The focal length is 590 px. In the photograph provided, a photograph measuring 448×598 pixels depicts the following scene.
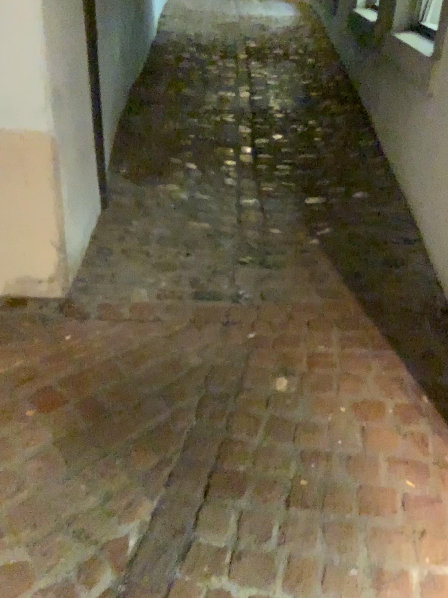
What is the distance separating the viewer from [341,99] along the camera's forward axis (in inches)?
168

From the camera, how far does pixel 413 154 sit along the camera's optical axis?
2708 millimetres

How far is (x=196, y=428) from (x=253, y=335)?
46 centimetres

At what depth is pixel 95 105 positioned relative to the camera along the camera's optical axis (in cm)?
246

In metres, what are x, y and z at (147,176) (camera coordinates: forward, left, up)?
(3.00, 0.39, 0.63)

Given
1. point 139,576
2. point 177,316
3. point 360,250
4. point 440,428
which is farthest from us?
point 360,250

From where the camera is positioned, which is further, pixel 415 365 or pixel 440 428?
pixel 415 365

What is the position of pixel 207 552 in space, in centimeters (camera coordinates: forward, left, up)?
(132, 4, -57)

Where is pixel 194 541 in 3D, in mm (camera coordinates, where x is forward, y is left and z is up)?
(1347, 69, -553)

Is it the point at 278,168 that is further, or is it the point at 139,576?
the point at 278,168

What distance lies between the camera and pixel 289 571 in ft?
4.20

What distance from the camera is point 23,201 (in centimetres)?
187

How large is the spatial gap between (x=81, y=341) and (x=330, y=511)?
36.8 inches

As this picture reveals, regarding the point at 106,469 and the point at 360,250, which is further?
the point at 360,250

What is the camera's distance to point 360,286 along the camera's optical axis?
88.5 inches

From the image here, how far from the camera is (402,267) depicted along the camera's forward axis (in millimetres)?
2342

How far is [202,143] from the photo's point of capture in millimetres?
3440

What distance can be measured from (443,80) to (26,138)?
5.28 ft

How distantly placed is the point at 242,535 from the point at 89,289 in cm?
110

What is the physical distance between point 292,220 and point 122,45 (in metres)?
1.75

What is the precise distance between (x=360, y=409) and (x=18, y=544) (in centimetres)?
96

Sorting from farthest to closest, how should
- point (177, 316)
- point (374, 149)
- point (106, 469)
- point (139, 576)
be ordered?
point (374, 149) > point (177, 316) > point (106, 469) > point (139, 576)

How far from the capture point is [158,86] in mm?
4382
